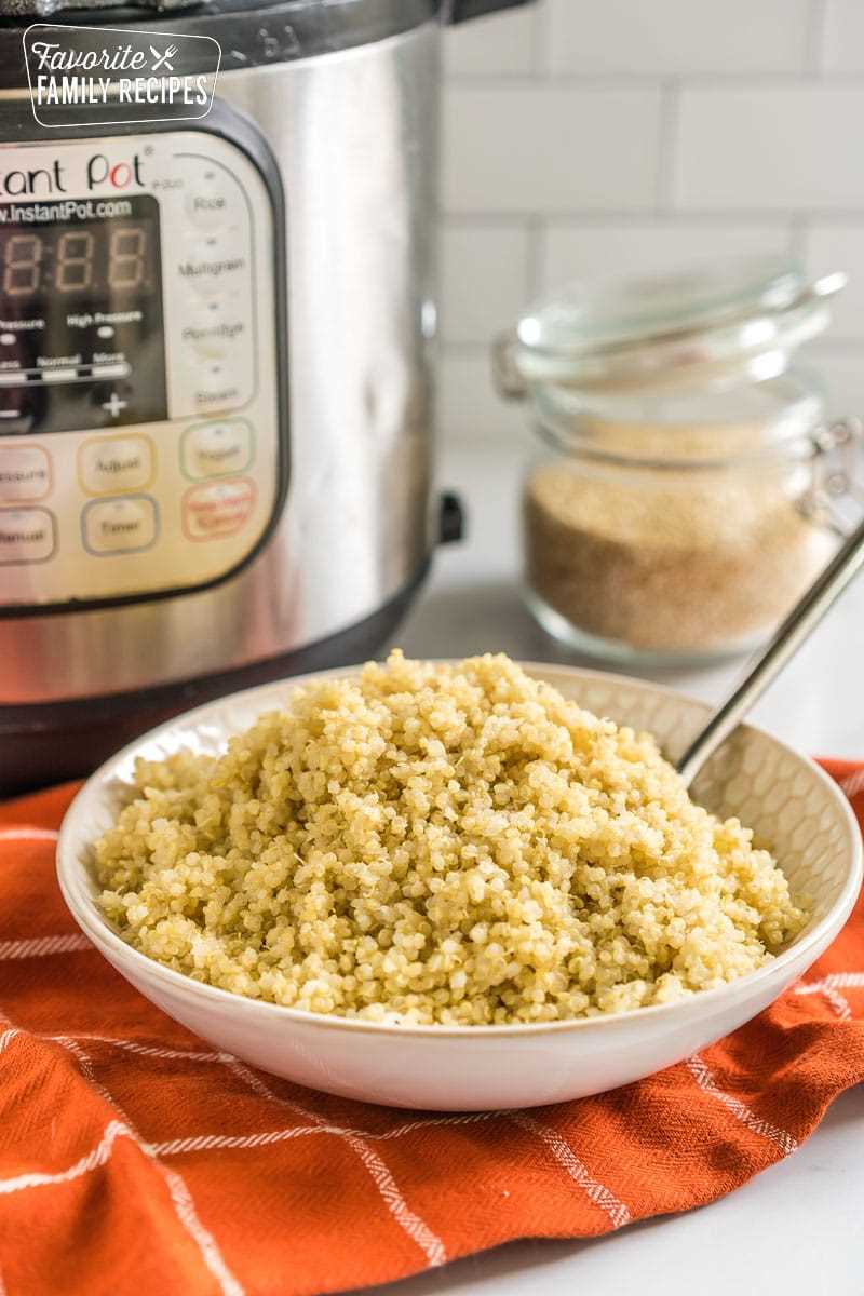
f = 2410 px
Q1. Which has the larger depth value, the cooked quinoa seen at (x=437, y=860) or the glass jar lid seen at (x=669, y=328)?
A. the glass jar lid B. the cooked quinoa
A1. A

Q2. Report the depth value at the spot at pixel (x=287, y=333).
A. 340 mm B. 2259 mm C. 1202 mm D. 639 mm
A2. D

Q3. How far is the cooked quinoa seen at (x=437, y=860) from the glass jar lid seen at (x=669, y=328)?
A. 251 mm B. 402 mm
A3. A

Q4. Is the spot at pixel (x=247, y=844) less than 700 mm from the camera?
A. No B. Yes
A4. B

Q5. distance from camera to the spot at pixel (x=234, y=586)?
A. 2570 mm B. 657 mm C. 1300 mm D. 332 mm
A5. B

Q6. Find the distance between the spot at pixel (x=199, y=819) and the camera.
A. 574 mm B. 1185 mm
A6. A

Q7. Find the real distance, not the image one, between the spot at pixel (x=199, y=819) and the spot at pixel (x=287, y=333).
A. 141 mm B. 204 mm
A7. A

